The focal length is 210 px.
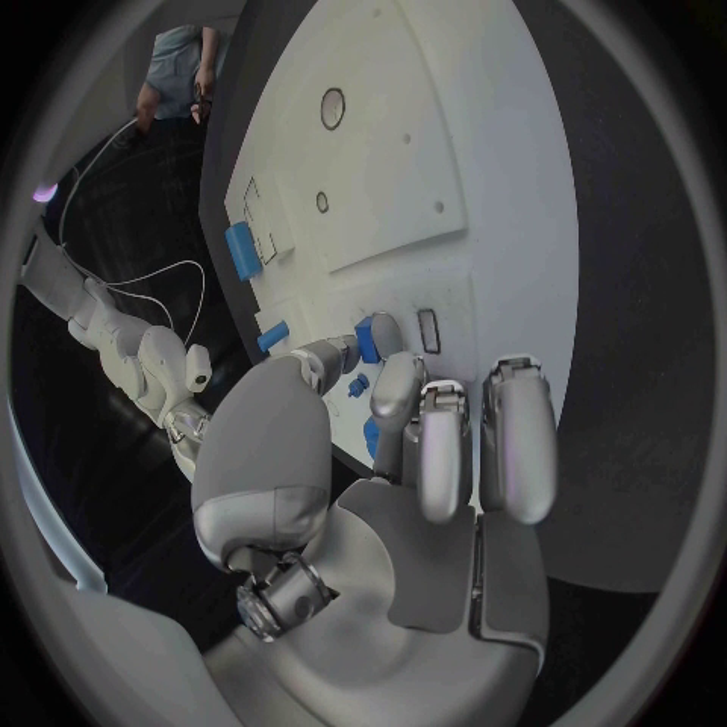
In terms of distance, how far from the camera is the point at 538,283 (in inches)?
2.86

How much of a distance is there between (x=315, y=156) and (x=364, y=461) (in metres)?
0.295

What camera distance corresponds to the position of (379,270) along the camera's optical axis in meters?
0.129

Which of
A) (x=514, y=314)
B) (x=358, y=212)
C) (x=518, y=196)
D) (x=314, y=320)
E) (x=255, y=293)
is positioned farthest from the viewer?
(x=255, y=293)

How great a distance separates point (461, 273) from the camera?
3.64 inches

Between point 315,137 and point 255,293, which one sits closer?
point 315,137

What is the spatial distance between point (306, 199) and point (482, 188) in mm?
123

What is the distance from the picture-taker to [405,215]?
95 millimetres

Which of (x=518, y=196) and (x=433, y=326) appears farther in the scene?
(x=433, y=326)

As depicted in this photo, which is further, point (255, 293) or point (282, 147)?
point (255, 293)

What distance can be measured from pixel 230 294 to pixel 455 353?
49.6 centimetres

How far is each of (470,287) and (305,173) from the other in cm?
13.2

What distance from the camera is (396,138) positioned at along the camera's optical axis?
0.078 meters

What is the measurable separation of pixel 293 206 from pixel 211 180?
1.003 ft

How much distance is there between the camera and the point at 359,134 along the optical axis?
0.285 feet

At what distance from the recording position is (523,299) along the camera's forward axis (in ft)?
0.263

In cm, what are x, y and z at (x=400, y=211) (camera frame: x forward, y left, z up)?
(9.5, -1.7, 6.4)

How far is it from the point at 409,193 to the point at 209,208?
0.469m

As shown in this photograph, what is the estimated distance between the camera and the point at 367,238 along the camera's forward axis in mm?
116

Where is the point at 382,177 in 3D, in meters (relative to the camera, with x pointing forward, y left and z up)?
(0.092, -0.008, 0.080)

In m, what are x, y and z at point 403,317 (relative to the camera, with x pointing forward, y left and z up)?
(0.124, -0.022, 0.023)

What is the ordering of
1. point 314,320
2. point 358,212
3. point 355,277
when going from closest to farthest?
point 358,212
point 355,277
point 314,320

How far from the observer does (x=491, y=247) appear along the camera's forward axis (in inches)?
3.19
